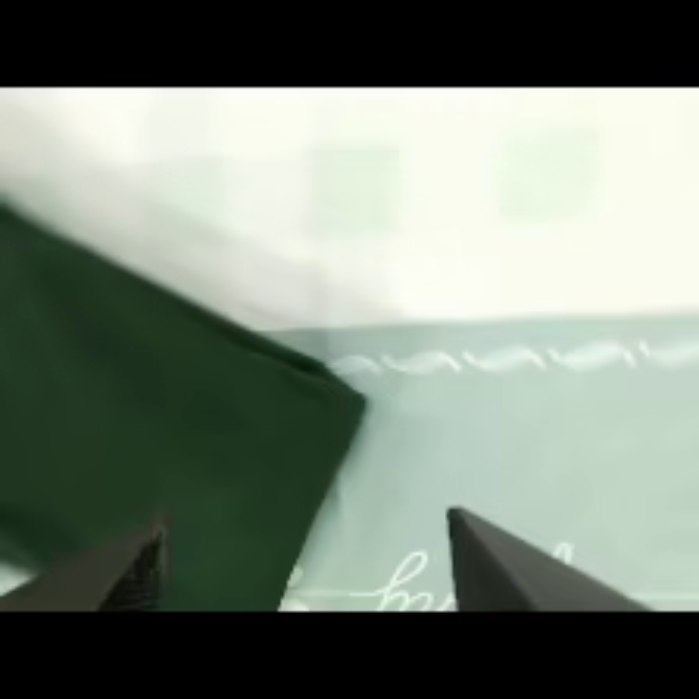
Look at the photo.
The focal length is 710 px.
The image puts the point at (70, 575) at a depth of 0.147 meters.
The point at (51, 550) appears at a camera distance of 0.383 meters.
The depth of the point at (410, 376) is 0.332 meters.
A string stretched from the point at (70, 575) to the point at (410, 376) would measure 0.214 meters.
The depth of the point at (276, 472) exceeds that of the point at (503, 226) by 0.060 meters.
